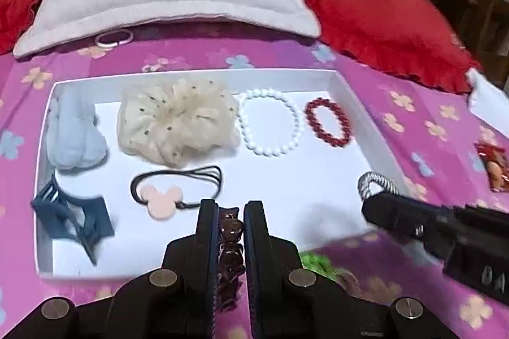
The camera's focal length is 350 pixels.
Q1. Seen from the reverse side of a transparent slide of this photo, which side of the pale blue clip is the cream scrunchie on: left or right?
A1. Left

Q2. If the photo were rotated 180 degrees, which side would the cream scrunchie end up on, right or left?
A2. Right

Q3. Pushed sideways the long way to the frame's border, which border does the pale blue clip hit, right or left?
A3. Right

